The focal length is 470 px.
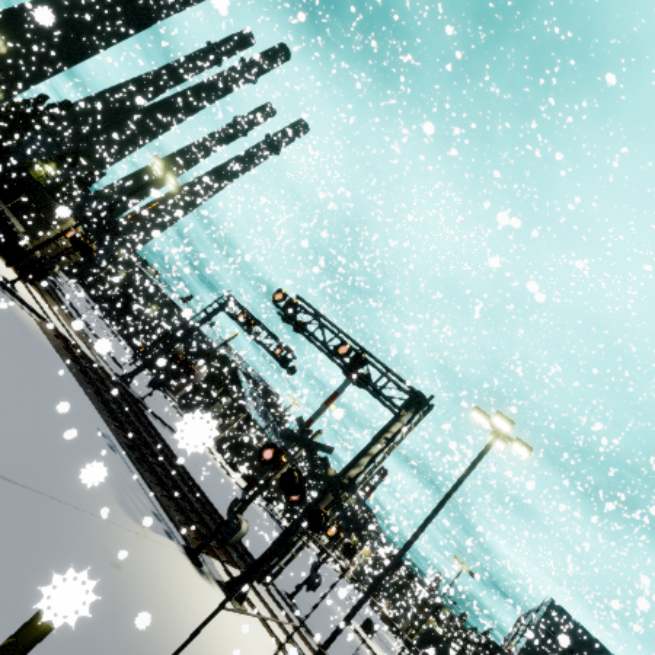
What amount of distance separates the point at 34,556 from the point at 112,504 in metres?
6.09

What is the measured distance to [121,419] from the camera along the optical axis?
21.3 m

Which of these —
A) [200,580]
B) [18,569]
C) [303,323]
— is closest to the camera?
[18,569]

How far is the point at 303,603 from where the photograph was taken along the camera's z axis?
87.3 ft

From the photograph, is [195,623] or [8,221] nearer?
[195,623]

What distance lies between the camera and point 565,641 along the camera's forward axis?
6.09 m

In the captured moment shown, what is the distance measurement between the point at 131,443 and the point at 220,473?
2578 cm

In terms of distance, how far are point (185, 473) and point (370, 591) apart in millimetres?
14636

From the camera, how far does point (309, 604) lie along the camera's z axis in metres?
28.0

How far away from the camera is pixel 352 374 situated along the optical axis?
53.9ft

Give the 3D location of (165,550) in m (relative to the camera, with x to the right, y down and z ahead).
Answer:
(-4.12, 5.76, 13.25)

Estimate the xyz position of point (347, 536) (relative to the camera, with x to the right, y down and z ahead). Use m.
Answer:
(1.18, 10.55, 24.71)

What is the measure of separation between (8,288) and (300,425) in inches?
626

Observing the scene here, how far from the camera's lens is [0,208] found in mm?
29728

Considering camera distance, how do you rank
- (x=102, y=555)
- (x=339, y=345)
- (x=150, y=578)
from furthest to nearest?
1. (x=339, y=345)
2. (x=150, y=578)
3. (x=102, y=555)

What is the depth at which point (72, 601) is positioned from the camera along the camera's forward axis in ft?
5.37

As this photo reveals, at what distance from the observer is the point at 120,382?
30.6 metres

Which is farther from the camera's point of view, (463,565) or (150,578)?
(463,565)

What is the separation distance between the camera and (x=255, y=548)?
29.1 meters

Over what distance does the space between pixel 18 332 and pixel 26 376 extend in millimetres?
4381

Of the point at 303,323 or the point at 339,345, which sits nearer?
the point at 339,345

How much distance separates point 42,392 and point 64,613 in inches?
648

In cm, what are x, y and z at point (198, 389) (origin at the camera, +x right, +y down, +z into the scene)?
(-1515, 717, 5943)
